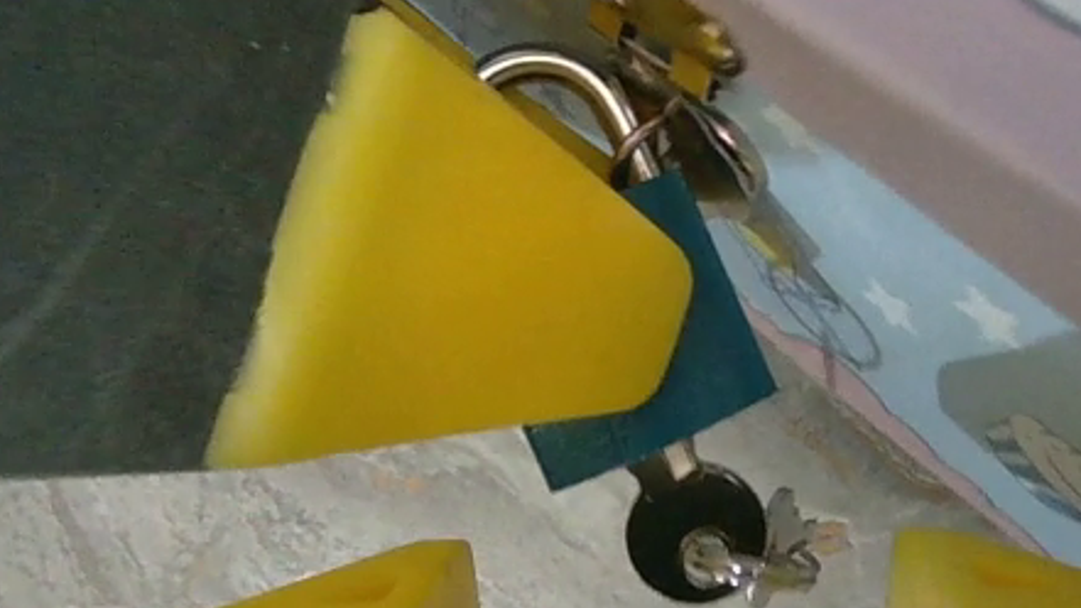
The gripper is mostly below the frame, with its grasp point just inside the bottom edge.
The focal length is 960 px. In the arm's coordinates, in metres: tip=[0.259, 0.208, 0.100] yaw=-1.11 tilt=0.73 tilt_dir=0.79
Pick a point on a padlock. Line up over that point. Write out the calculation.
Padlock: pixel (694, 354)
Spot straight below the gripper: (693, 577)
Offset right in the picture ≈ 0.003 m
Offset up in the picture ≈ 0.022 m
Picture right, in the arm's axes = (cos(yaw), sin(yaw)) = (cos(-1.11), sin(-1.11)) = (0.445, -0.896)
Picture up, in the arm's axes = (-sin(yaw), cos(yaw)) = (0.896, 0.445)
Move = offset right × picture right + offset up × picture up = 0.003 × (0.445, -0.896) + 0.022 × (0.896, 0.445) = (0.021, 0.007) m
Target = tip + move = (0.259, 0.208) + (0.021, 0.007) = (0.280, 0.215) m
Distance to move = √(0.021² + 0.007²) = 0.022 m
Lined up before moving (within 0.02 m)? 0.022 ≥ 0.02, so no
